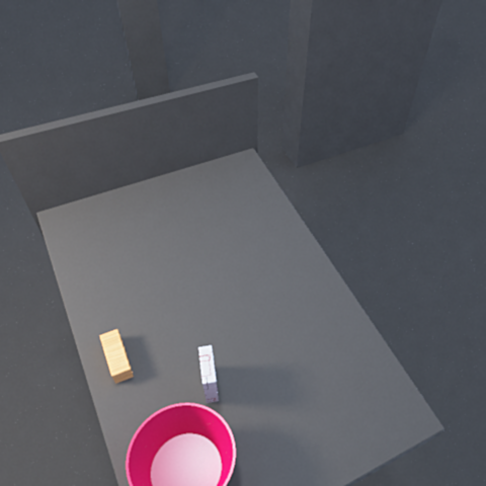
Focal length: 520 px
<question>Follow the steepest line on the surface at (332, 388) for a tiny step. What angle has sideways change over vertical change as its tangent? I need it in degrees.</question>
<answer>About 90°.</answer>
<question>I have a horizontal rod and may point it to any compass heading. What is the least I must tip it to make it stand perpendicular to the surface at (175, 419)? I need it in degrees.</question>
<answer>About 17°.</answer>
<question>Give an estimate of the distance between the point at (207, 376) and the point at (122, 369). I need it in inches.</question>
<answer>About 6.3 inches.</answer>
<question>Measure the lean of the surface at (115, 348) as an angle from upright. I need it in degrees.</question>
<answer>About 89°.</answer>
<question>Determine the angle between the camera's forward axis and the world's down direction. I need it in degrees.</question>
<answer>About 38°.</answer>
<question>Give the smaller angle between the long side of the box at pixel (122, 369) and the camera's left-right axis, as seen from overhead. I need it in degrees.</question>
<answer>About 67°.</answer>
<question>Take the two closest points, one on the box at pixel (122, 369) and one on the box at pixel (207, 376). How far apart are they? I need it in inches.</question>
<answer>About 4.6 inches.</answer>
